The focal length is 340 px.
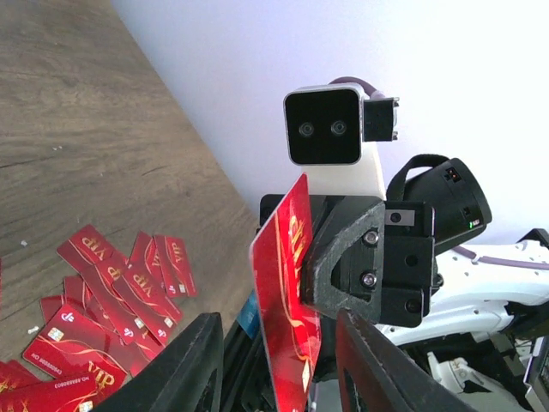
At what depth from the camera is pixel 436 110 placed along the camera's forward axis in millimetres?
626

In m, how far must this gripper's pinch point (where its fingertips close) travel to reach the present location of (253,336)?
0.459

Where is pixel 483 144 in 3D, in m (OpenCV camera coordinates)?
(0.383, -0.120, 0.621)

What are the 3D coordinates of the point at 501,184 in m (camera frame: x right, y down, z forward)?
(0.425, -0.046, 0.634)

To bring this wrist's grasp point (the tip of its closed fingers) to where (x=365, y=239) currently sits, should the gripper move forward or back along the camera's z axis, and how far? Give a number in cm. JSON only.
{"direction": "forward", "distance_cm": 7.3}

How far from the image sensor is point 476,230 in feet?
0.836

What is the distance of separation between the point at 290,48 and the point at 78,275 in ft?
1.826

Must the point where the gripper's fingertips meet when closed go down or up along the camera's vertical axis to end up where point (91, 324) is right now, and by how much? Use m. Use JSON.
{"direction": "down", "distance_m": 0.072}

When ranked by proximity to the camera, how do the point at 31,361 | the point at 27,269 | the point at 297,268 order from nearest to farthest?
the point at 297,268
the point at 31,361
the point at 27,269

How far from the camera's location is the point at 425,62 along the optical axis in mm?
609

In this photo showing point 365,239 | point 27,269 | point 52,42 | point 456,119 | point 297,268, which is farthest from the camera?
point 456,119

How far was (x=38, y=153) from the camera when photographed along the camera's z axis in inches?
14.01

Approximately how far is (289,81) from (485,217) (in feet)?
1.739

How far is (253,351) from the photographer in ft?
1.583

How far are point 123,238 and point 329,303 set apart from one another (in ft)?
1.104

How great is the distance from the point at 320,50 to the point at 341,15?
2.80 inches

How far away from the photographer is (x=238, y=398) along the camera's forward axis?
16.21 inches

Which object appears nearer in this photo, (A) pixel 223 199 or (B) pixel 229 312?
(B) pixel 229 312

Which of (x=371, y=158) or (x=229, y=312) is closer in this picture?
(x=371, y=158)

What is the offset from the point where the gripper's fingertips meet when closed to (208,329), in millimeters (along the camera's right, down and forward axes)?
(-17, -5, -13)

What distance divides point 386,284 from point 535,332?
1.163ft

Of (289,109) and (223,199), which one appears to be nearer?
(289,109)

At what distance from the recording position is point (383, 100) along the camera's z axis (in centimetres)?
18.1

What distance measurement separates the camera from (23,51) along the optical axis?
1.342ft

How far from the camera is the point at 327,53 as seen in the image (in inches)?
25.59

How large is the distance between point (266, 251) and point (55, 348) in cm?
27.3

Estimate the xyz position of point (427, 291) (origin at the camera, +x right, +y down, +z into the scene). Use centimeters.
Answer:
(8.1, 4.5, 18.1)
